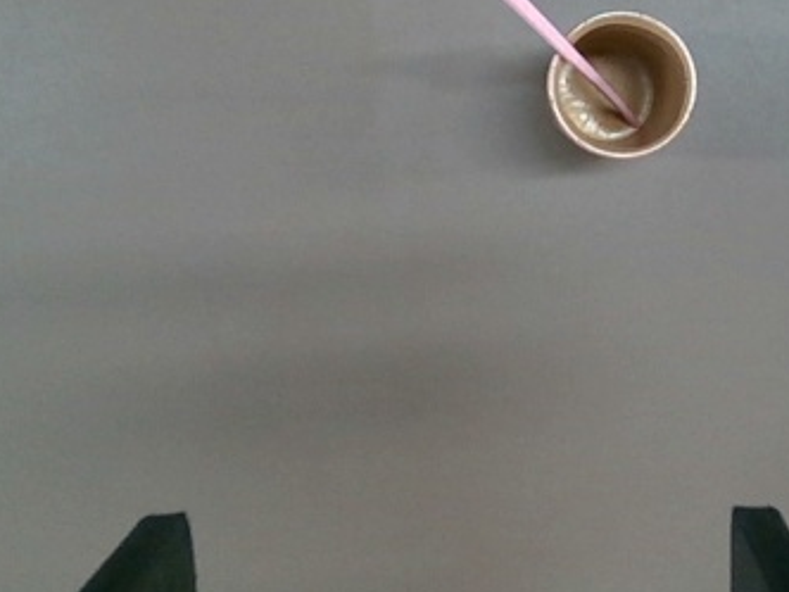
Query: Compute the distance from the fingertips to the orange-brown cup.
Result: The Euclidean distance from the gripper fingertips to the orange-brown cup is 437 millimeters.
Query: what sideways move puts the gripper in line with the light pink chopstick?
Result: The left/right displacement of the light pink chopstick relative to the tool tip is 29 millimeters to the right.
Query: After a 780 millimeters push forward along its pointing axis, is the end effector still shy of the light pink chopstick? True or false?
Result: False.
